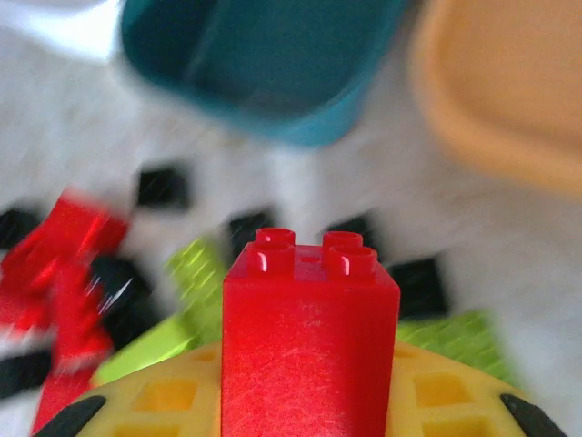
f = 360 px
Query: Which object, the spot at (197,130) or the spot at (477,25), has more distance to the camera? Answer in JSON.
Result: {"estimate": "spot at (197,130)"}
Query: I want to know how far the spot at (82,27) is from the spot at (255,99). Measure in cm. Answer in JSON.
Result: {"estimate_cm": 12.8}
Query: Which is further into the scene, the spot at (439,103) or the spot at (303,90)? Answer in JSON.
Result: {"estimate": "spot at (303,90)"}
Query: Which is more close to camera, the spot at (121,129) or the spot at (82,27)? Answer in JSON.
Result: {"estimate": "spot at (82,27)"}
